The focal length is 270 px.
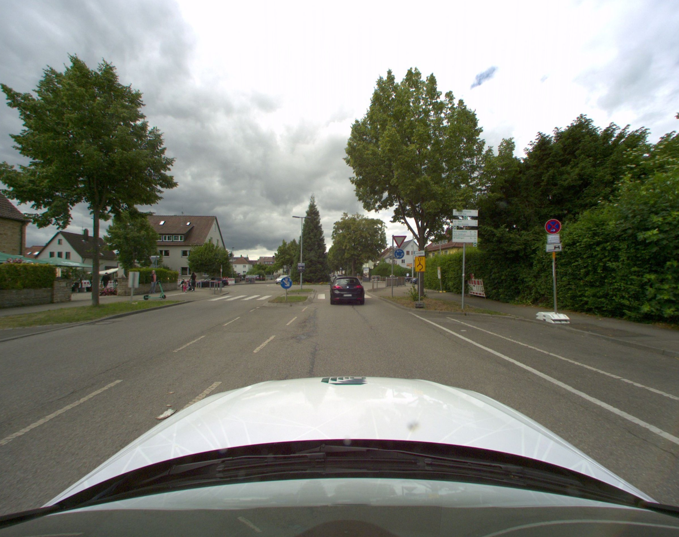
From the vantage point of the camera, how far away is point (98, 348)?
5.92 meters

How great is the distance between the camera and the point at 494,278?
1344cm

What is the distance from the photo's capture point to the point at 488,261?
14.0 metres

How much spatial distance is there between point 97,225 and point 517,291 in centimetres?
1867

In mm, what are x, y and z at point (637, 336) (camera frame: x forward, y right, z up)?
(5892, 6457, -1445)

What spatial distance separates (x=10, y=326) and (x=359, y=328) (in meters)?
10.6

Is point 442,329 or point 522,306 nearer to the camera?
point 442,329

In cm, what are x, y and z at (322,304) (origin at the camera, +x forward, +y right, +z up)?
(1339, -85, -176)

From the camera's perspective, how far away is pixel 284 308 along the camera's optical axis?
1210cm

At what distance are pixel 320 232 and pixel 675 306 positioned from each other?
34.7 m

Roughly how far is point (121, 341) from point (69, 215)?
26.2ft

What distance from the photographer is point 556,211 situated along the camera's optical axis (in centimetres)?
1200

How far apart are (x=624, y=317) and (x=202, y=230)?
179ft

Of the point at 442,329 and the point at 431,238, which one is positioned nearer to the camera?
the point at 442,329

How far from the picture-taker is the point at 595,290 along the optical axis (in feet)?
27.6

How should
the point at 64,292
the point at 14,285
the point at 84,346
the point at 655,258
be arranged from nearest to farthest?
the point at 84,346
the point at 655,258
the point at 14,285
the point at 64,292

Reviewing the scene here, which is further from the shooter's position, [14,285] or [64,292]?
[64,292]

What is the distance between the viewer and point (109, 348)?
5837 mm

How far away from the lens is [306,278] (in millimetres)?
36750

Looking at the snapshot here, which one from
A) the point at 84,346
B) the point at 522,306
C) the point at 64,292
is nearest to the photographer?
the point at 84,346

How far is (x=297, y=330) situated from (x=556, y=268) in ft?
31.3

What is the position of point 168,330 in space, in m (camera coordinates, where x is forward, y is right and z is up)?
(7.87, -4.92, -1.75)

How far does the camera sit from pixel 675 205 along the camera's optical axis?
6.21 metres
